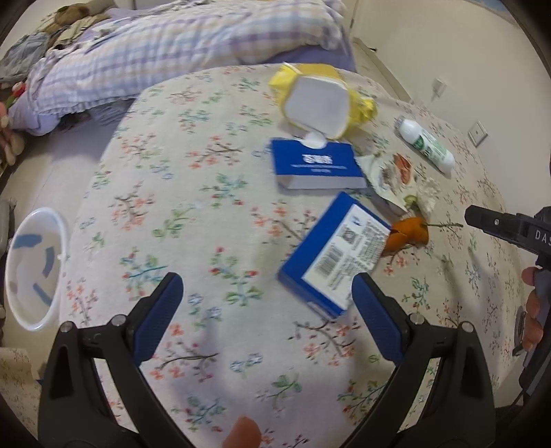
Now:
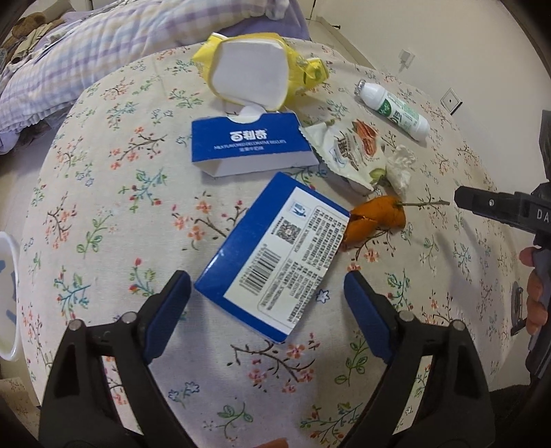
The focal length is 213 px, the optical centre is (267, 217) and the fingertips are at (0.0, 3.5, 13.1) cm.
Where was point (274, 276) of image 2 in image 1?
[338, 266]
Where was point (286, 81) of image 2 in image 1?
[346, 116]
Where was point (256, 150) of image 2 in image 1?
[324, 172]
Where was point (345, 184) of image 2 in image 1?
[385, 205]
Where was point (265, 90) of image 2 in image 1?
[327, 121]
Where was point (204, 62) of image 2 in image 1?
[280, 89]
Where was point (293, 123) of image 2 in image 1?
[350, 152]
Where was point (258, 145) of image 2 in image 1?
[326, 168]
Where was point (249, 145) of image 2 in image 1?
[318, 167]
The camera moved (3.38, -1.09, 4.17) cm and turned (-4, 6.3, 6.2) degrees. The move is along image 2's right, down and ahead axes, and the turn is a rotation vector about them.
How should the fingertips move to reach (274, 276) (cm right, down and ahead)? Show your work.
Same point in image 1: (338, 266)
Lens distortion: too large to triangulate
Depth: about 10.7 cm
Right of the camera = (x - centre x) * depth / focal length = (274 - 267) * 10.7 / 213 = 0.4 cm
Down from the camera = (y - centre y) * depth / focal length = (276 - 217) * 10.7 / 213 = 3.0 cm
From the fingertips = (right, down, depth) - fingertips = (0.4, 3.0, 10.7) - (0.0, 3.5, 13.1) = (0.4, -0.5, -2.4) cm
Is that point where the fingertips would close? maybe
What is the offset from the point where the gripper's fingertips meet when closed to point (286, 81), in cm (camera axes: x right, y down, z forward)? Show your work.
Same point in image 1: (346, 116)
Lens distortion: too large to triangulate
Depth: about 15.7 cm
Right of the camera: about 1.7 cm
Down from the camera: about -11.8 cm
From the fingertips = (right, down, depth) - fingertips = (1.7, -11.8, 15.7) - (0.0, 3.5, 13.1) = (1.7, -15.3, 2.6) cm
Is that point where the fingertips would close? no
